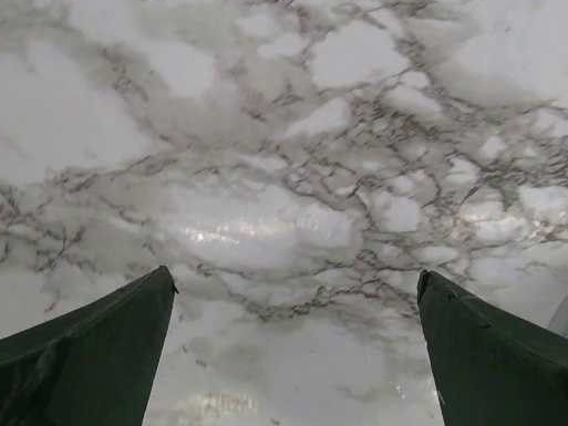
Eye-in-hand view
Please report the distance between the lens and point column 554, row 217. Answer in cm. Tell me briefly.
Roughly 24.9 centimeters.

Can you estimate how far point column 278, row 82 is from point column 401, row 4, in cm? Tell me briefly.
About 8.9 centimeters.

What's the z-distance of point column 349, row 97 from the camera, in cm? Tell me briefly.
25.8 centimeters.

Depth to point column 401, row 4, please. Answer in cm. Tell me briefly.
26.2 centimeters.

